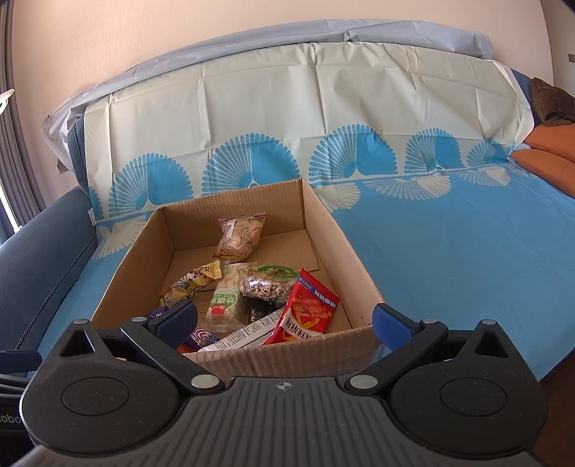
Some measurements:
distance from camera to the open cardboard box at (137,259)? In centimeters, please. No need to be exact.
about 35 centimeters

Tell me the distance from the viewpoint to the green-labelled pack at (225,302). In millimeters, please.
about 335 millimeters

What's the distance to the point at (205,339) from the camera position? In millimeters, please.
about 291 millimeters

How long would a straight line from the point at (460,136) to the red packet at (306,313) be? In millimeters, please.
about 856 millimeters

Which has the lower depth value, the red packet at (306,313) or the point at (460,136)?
the red packet at (306,313)

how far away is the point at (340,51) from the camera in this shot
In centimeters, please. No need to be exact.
about 65 centimeters

